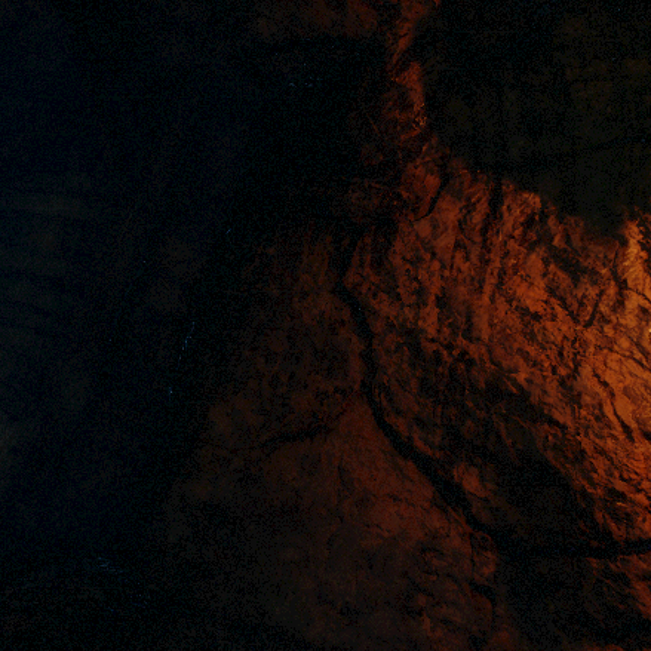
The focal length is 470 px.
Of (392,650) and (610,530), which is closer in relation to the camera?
(610,530)

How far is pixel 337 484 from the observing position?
369cm

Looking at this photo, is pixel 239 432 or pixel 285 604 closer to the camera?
pixel 285 604

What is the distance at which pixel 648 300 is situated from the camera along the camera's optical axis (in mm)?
3266

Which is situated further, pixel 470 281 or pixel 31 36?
pixel 31 36

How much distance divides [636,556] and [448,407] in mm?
1317

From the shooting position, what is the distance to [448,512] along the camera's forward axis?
357 cm

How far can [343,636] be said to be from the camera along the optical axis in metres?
3.39

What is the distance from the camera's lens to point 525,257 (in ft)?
11.9

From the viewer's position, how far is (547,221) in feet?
11.9

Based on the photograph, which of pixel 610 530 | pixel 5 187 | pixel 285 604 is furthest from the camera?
pixel 5 187

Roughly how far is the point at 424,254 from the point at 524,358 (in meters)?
1.04

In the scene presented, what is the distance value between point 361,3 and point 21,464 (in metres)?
4.51

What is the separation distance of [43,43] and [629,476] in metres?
6.33

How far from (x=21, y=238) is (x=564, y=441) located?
19.3ft

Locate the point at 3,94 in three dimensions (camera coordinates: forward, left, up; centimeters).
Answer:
(507, 379, 273)

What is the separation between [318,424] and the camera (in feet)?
12.5

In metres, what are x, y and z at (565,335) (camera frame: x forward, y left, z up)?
(3.39, -1.59, -0.06)

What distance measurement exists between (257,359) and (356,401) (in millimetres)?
874

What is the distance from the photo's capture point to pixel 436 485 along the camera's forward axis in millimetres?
3612

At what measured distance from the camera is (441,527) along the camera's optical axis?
356cm

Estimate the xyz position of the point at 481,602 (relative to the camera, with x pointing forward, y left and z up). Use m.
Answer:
(3.46, -1.03, -1.87)

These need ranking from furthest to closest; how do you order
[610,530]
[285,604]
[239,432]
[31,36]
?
[31,36] > [239,432] > [285,604] > [610,530]
